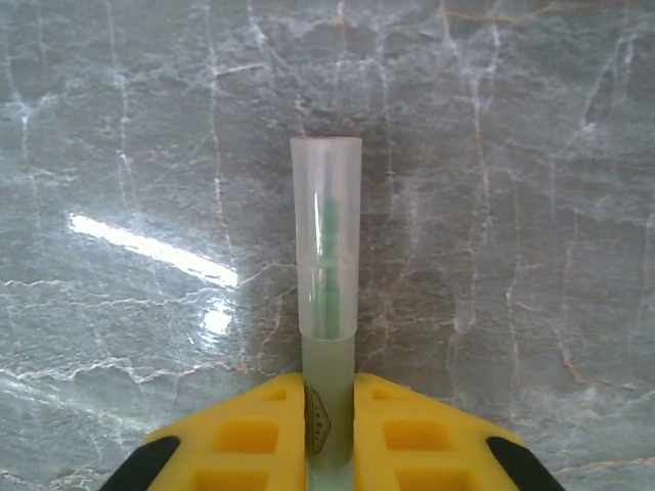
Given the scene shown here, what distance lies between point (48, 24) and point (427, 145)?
0.248 feet

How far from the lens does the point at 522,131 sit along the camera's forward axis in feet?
0.251

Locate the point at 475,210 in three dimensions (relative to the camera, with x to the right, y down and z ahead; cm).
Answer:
(2.9, -0.6, 8.1)

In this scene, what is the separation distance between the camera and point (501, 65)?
0.241ft

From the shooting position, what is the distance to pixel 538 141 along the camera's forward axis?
77 mm

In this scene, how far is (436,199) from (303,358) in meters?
0.043

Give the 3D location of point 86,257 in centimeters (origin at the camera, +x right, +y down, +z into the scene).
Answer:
(-5.4, 0.3, 8.7)

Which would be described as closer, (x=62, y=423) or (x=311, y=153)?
(x=311, y=153)

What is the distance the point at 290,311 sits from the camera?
0.290 feet

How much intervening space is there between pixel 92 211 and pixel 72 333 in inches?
1.20

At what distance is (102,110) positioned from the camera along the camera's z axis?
79 millimetres

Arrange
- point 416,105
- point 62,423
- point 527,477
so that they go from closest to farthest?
point 527,477 < point 416,105 < point 62,423

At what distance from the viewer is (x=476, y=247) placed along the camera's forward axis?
0.083 metres

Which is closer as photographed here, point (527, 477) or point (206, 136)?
point (527, 477)

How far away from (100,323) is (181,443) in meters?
0.043

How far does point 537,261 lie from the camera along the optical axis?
0.083 meters

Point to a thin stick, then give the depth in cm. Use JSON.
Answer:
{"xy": [328, 235], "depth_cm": 7.4}

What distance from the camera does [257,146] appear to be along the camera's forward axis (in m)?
0.079
